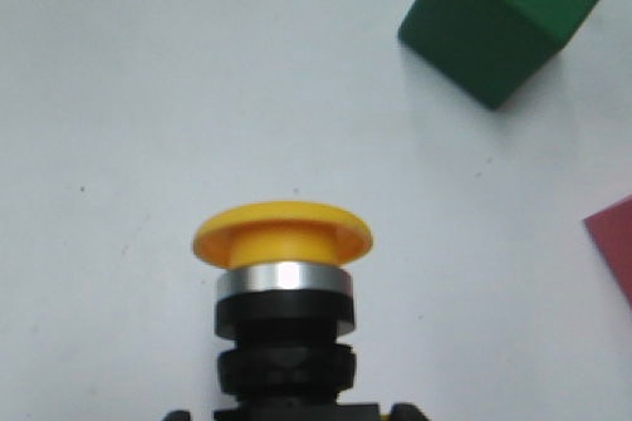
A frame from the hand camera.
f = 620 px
physical length of the yellow cap seen at <274, 231>: 0.033 m
true width of the yellow cap seen at <274, 231>: 0.011 m
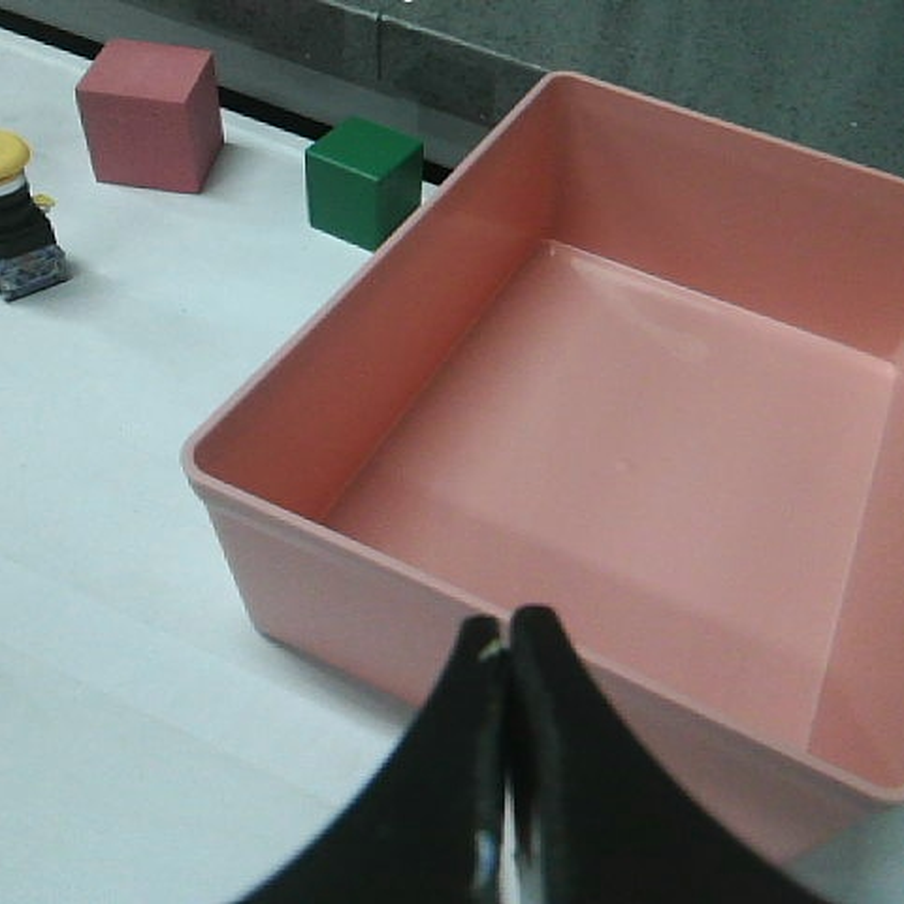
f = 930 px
true width of the pink cube seen at <147, 95>: 0.081 m
